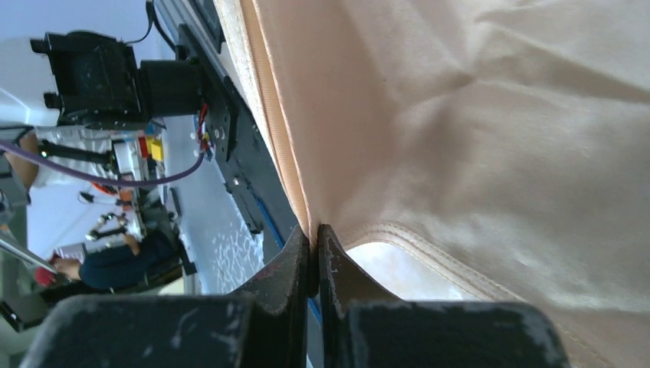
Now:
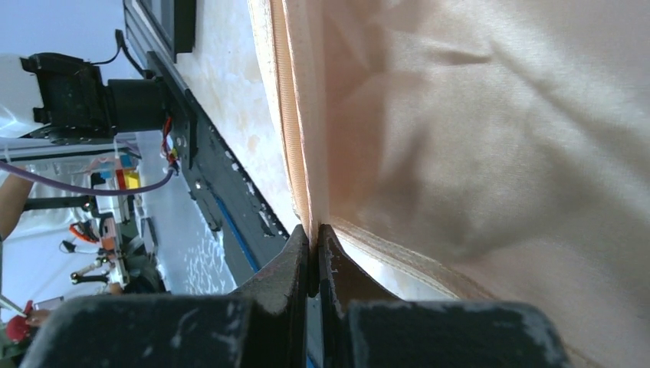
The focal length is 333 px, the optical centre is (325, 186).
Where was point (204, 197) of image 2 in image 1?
[242, 194]
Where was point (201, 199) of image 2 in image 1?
[239, 195]
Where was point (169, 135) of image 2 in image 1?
[205, 122]
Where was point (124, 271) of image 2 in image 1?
[141, 224]
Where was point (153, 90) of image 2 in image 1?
[189, 74]
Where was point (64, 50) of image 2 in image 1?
[87, 12]
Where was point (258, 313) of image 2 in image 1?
on the gripper
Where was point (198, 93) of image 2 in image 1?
[238, 83]
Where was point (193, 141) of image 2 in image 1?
[232, 135]
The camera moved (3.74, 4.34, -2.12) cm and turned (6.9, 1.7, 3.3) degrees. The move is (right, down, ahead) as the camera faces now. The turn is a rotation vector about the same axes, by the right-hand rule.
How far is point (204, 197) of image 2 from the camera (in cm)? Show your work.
In image 1: (242, 194)
Lens distortion: small
Without the rotation = (242, 194) rotated by (-6.9, -1.7, -3.3) degrees = (232, 240)
Shift in y = 240 − 197 = 43 px
Pixels from centre = 240 − 186 = 54 px
Depth = (focal length × move down − pixels from centre × move ahead) / shift = (333 × 4.34 − 54 × (-2.12)) / 43 = (1445.22 − (-114.48)) / 43 = 1559.7 / 43 = 36.3 cm
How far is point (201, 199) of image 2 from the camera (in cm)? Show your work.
In image 1: (239, 195)
Lens distortion: small
Without the rotation = (239, 195) rotated by (-6.9, -1.7, -3.3) degrees = (229, 241)
Shift in y = 241 − 199 = 42 px
Pixels from centre = 241 − 186 = 55 px
Depth = (focal length × move down − pixels from centre × move ahead) / shift = (333 × 4.34 − 55 × (-2.12)) / 42 = (1445.22 − (-116.6)) / 42 = 1561.82 / 42 = 37.2 cm
